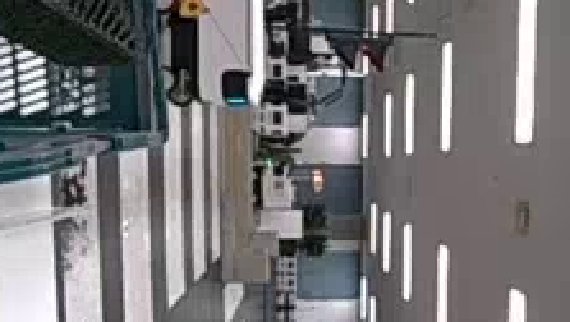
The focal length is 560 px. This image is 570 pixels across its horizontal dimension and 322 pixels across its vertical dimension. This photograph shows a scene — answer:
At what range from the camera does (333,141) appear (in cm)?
1127.8

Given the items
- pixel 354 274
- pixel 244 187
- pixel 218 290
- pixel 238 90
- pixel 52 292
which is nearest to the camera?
pixel 52 292

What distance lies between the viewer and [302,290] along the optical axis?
11.056 metres

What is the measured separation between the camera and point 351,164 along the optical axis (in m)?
11.133

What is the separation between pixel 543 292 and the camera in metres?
3.663

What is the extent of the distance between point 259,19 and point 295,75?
6138 millimetres

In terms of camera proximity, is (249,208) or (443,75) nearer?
(443,75)

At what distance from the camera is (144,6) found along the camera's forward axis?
485mm

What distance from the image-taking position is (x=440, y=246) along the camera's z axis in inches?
258.78

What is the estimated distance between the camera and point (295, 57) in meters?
9.779

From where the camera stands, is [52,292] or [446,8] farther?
[446,8]

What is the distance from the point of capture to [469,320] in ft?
17.712

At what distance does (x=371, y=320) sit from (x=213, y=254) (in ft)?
16.973

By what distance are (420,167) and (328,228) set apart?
3613 millimetres

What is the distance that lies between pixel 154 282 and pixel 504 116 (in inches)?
121.61

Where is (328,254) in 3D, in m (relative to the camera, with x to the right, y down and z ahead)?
(0.890, 1.884, 11.027)

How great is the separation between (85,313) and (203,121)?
10.219 ft

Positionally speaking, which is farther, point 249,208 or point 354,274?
point 354,274

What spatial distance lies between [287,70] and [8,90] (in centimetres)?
927.6

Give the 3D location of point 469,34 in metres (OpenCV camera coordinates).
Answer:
(1.911, -1.307, 5.713)

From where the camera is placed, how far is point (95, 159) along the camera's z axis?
2.804 metres

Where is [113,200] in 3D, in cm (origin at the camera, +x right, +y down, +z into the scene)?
(-89.9, 21.8, 304.3)

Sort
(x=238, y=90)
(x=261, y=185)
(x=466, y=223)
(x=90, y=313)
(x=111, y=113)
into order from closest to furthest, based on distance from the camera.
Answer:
(x=111, y=113) < (x=90, y=313) < (x=238, y=90) < (x=466, y=223) < (x=261, y=185)
